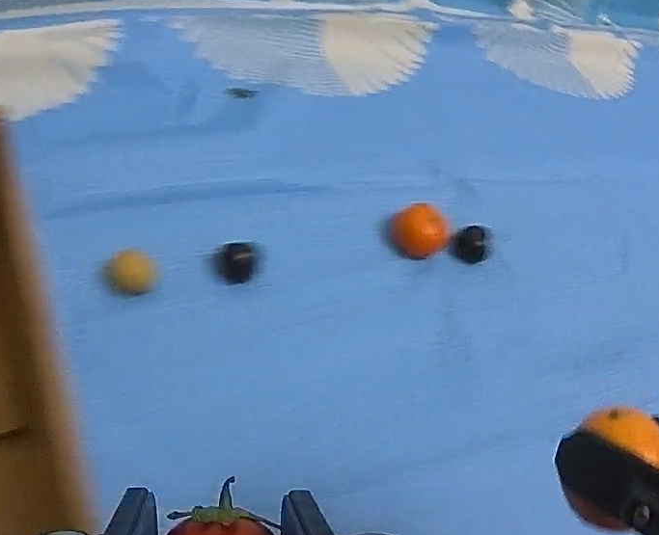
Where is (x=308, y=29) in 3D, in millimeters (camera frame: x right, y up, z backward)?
(-15, 220, -638)

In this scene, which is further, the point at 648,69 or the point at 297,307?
the point at 648,69

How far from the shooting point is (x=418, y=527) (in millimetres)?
374

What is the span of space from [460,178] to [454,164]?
1.6 centimetres

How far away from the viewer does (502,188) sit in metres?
0.573

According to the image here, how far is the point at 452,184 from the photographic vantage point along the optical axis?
56.0cm

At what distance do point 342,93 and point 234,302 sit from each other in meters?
0.242

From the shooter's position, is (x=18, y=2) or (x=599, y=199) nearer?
(x=18, y=2)

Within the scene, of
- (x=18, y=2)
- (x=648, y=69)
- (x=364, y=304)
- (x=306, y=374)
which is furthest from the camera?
(x=648, y=69)

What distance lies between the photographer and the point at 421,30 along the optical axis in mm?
685

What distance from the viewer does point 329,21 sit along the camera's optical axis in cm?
64.5

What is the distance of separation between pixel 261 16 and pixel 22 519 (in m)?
0.483

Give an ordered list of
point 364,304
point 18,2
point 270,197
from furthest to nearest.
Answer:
1. point 18,2
2. point 270,197
3. point 364,304

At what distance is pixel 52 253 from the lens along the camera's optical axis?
0.429 metres

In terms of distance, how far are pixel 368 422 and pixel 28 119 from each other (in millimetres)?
329

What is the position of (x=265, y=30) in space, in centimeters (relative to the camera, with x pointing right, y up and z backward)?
(-5.2, 21.3, -61.9)

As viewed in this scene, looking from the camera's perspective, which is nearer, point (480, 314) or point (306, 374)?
point (306, 374)

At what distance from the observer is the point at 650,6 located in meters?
0.870

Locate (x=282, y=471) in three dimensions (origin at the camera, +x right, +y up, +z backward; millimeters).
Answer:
(-24, -110, -377)

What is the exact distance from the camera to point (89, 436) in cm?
36.2

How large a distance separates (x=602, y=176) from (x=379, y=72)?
22.4 cm

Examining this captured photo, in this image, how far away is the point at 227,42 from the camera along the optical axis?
0.593 metres

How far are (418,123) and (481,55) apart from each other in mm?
160
